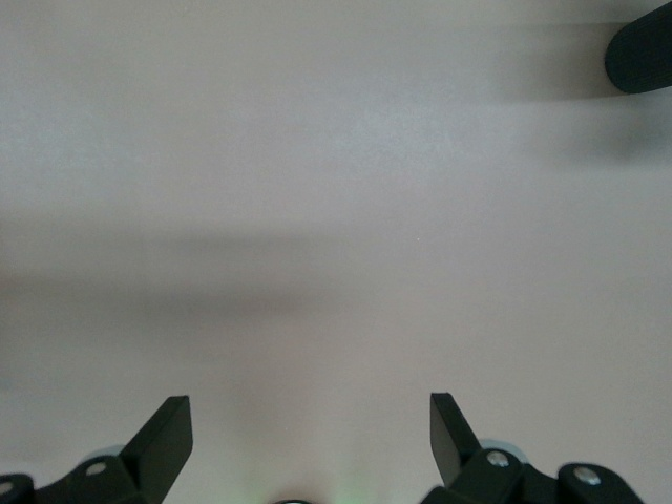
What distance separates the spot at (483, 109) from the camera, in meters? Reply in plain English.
From where the picture was taken, the spot at (483, 109) is about 0.574 meters away.
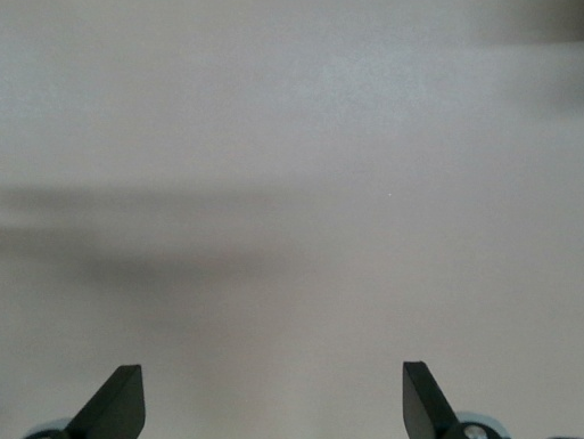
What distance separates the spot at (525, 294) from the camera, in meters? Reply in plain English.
From where the picture was taken, the spot at (525, 294) is about 0.632 meters away.
